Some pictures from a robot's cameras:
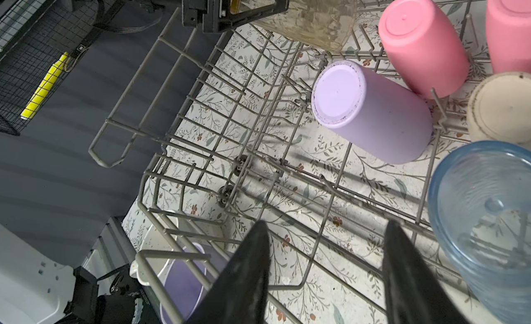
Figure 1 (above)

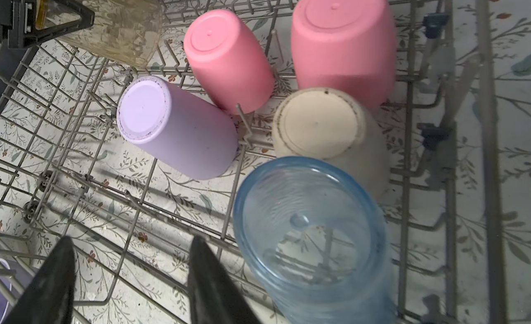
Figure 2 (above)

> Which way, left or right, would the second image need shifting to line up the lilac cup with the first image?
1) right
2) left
1
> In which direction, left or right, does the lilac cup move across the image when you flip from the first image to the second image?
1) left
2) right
1
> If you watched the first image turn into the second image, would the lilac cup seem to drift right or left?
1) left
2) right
1
